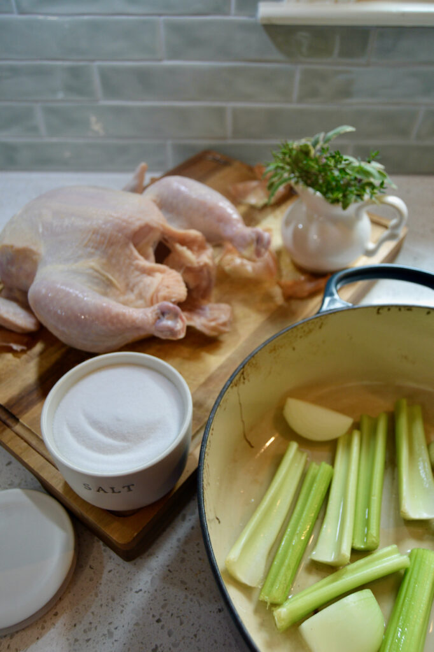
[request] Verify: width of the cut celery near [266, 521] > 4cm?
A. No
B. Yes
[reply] A
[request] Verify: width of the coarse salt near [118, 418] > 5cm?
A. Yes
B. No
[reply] A
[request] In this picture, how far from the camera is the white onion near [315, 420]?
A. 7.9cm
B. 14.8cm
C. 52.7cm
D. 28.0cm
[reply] C
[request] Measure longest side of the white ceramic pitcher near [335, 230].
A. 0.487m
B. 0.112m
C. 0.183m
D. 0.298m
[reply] B
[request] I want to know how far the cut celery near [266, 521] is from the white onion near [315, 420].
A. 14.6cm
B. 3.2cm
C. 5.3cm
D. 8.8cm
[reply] D
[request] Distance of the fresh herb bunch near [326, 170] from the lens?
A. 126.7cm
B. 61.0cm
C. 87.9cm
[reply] B
